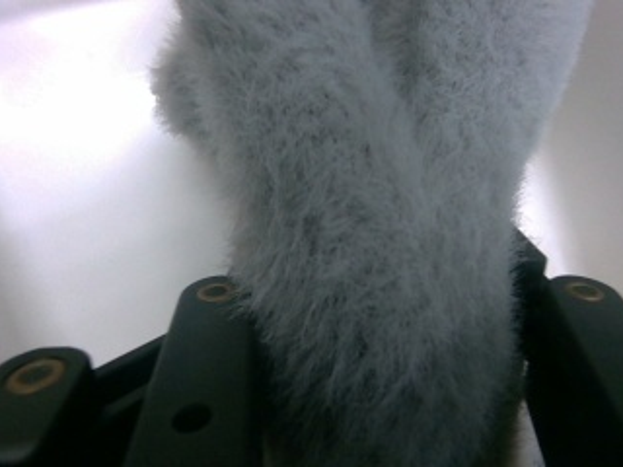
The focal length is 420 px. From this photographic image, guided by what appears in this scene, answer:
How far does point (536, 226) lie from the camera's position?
0.529ft

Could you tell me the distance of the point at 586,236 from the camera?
164mm

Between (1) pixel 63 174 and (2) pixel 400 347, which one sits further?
(1) pixel 63 174

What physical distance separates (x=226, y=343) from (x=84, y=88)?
4.26 inches

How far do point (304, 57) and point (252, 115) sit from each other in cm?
1.3

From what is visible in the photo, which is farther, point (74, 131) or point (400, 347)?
point (74, 131)

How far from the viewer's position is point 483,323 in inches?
2.66

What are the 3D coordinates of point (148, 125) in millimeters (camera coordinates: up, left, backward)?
(34, 51, -139)

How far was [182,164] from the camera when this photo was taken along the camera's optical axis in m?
0.141

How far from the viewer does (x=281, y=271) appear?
0.224ft

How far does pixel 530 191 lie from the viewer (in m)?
0.161

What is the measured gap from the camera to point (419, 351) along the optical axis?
0.211 feet

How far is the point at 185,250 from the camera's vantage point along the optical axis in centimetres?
14.1

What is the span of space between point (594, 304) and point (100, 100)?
5.61 inches

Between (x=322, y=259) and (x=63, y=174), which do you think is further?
(x=63, y=174)

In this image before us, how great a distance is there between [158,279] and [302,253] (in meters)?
0.087

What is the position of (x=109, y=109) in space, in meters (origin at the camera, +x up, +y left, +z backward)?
(0.038, 0.062, -0.136)
